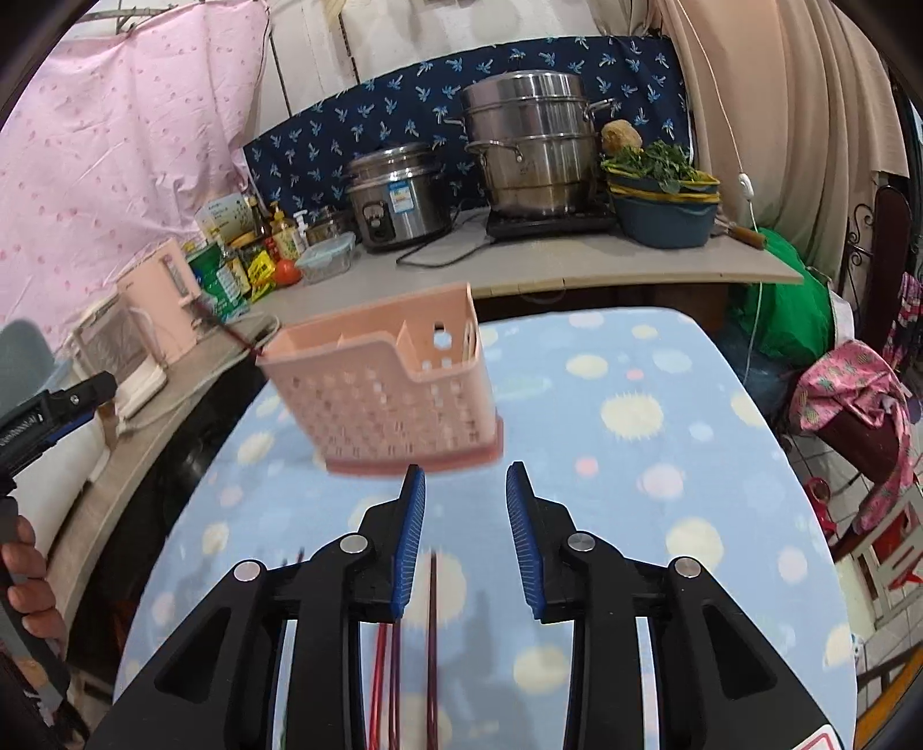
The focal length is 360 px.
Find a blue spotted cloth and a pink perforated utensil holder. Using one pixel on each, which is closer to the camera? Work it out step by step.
Blue spotted cloth: at (296, 162), depth ≈ 94.8 cm
Pink perforated utensil holder: at (386, 386), depth ≈ 26.5 cm
Compare the depths: 26.5 < 94.8
Closer to the camera: pink perforated utensil holder
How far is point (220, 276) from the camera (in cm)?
70.3
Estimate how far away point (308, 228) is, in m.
0.99
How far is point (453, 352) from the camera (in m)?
0.31
